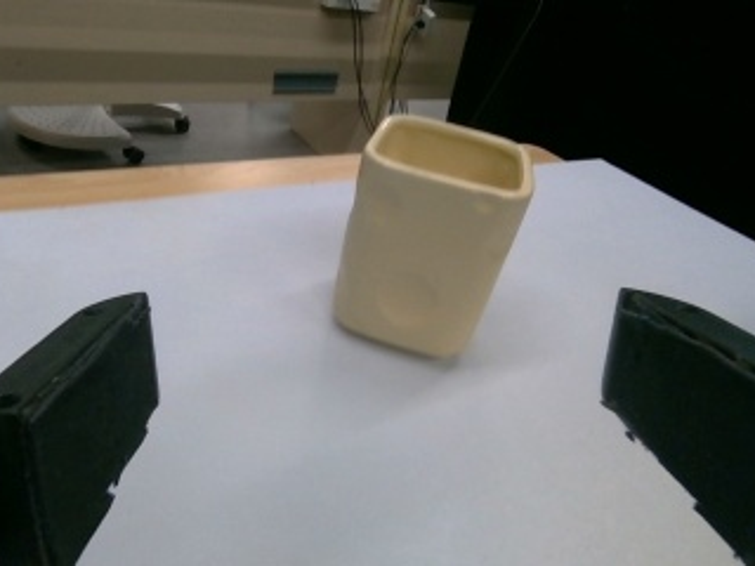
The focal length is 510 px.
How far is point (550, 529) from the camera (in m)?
0.221
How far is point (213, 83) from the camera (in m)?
1.426
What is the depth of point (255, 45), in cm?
141.2
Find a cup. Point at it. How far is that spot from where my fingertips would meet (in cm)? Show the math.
Where the fingertips would meet: at (367, 317), depth ≈ 11.4 cm
Cup: at (430, 253), depth ≈ 25.0 cm
Forward = object depth - fingertip depth = 25.0 - 11.4 = 13.6 cm
Right of the fingertips ≈ 4.2 cm
Down from the fingertips ≈ -2.2 cm
Distance = √(forward² + right² + down²) = √(13.6² + 4.2² + (-2.2)²) = 14.4 cm
